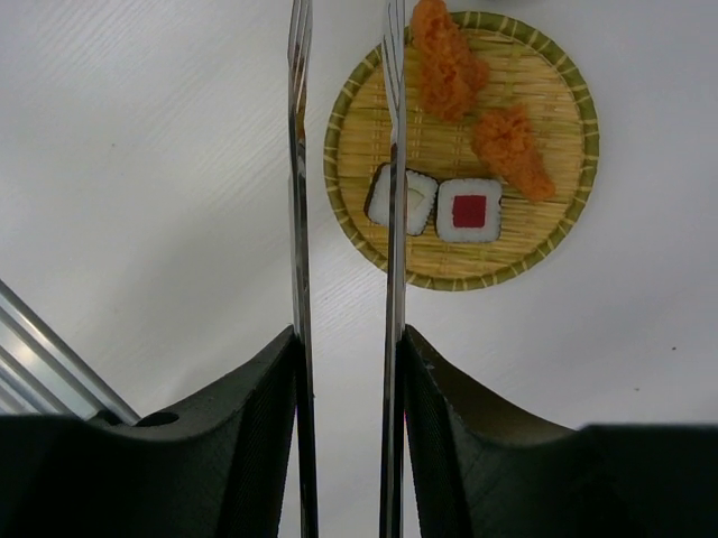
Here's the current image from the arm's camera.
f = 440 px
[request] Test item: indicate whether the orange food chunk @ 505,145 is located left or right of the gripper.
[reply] Right.
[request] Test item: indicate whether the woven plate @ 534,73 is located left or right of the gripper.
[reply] Right.
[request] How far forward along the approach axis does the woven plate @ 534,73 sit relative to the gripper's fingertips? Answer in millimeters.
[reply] Approx. 192 millimeters.
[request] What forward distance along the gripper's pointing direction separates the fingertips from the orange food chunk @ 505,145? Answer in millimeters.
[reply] Approx. 148 millimeters.
